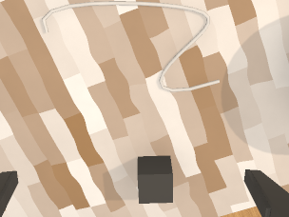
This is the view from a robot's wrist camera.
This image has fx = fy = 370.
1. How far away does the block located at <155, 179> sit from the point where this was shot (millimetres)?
407 millimetres
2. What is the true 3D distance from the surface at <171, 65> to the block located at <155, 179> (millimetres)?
125 millimetres
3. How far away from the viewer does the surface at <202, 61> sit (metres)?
0.394 metres
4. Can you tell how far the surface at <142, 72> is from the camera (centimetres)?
39.8 centimetres
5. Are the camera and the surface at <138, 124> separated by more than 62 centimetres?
no
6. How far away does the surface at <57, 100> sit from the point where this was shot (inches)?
16.1 inches
